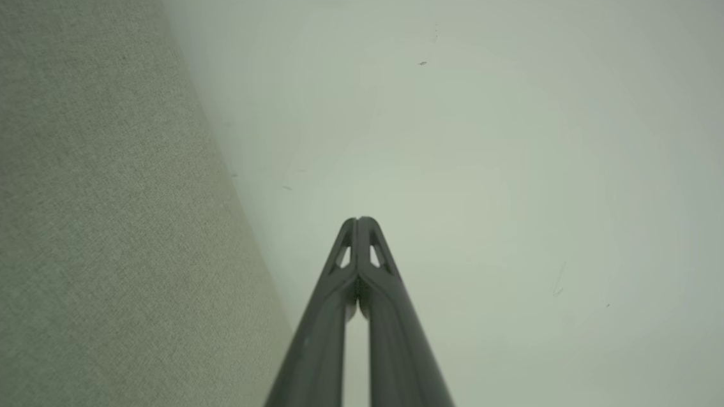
* **closer to camera (the surface at (69, 399) vs the surface at (633, 103)):** the surface at (69, 399)
* **far object the surface at (200, 276) vs the surface at (405, 149):** the surface at (405, 149)
* **the surface at (603, 114) depth (from camera):** 40.3 centimetres
* **the surface at (601, 42) camera depth:** 36.2 centimetres
* **depth at the surface at (152, 179):** 28.4 centimetres
* **distance from the surface at (405, 149) to the surface at (152, 179):** 32.7 centimetres
* **dist the surface at (69, 399) to the surface at (200, 276):** 16.9 centimetres
